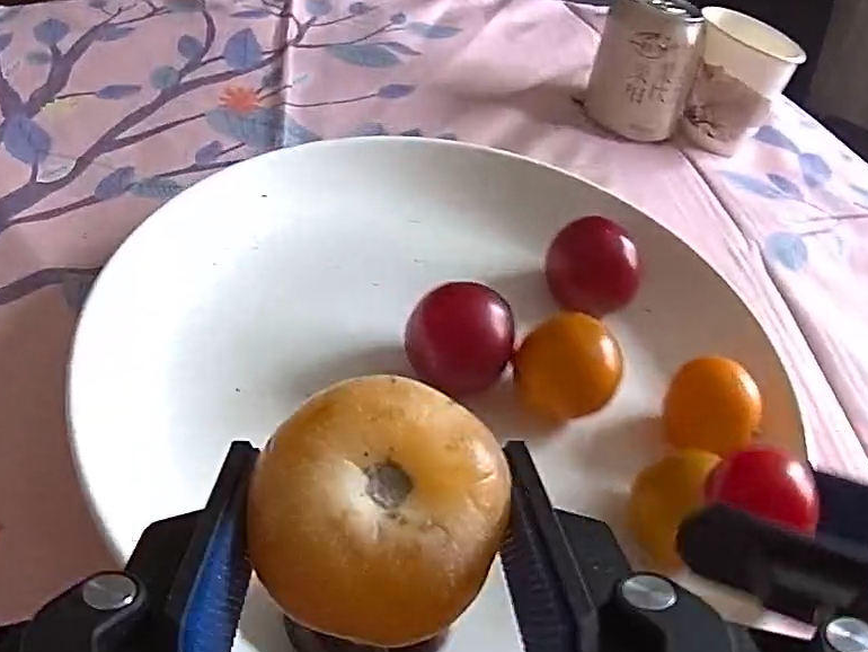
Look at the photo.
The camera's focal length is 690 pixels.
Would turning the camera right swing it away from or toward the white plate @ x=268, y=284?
Away from.

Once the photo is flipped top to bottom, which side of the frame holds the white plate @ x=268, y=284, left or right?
Left.

